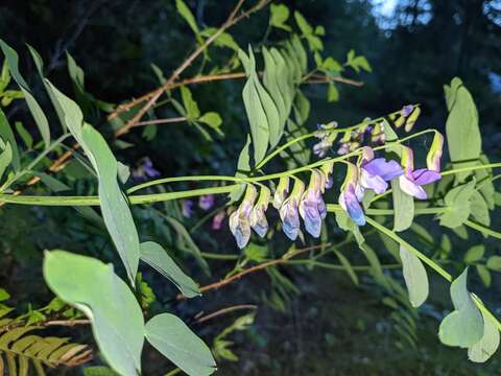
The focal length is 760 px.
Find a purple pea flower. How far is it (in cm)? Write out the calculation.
Pixel: (313, 205)
Edge pixels: (311, 235), (315, 170)
Apparent span = sqrt((315 - 311)^2 + (235 - 170)^2) = 65 px
Actual span ≈ 2.4 cm
Distance = focal length * actual span / apparent span = 760 * 2.4 / 65 = 28.1 cm
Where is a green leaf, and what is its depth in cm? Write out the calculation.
Pixel: (106, 183)
Edge pixels: (48, 80), (134, 281)
Apparent span = sqrt((134 - 48)^2 + (281 - 80)^2) = 219 px
Actual span ≈ 6.3 cm
Distance = focal length * actual span / apparent span = 760 * 6.3 / 219 = 21.9 cm
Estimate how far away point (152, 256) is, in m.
0.269
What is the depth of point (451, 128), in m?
0.328
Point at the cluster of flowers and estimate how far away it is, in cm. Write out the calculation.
Pixel: (321, 181)
Edge pixels: (230, 225), (440, 156)
Apparent span = sqrt((440 - 230)^2 + (225 - 156)^2) = 221 px
Actual span ≈ 8.0 cm
Distance = focal length * actual span / apparent span = 760 * 8.0 / 221 = 27.5 cm
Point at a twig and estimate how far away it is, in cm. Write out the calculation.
Pixel: (256, 268)
Edge pixels: (177, 299), (330, 243)
Apparent span = sqrt((330 - 177)^2 + (299 - 243)^2) = 163 px
Actual span ≈ 9.0 cm
Distance = focal length * actual span / apparent span = 760 * 9.0 / 163 = 42.0 cm
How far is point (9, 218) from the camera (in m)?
0.446
